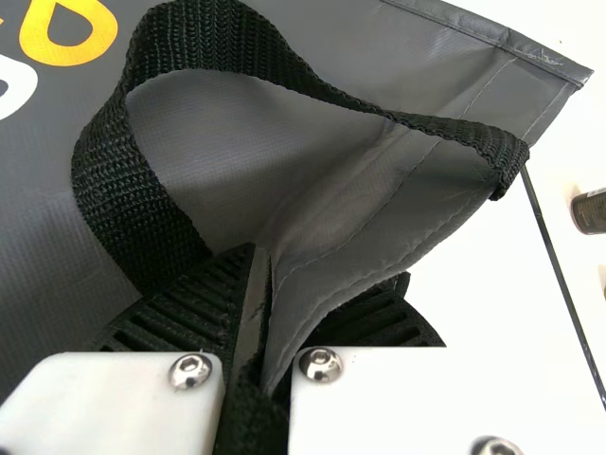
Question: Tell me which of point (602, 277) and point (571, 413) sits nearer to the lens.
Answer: point (571, 413)

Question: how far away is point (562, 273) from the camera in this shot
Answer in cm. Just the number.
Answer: 49

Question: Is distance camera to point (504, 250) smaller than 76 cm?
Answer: yes

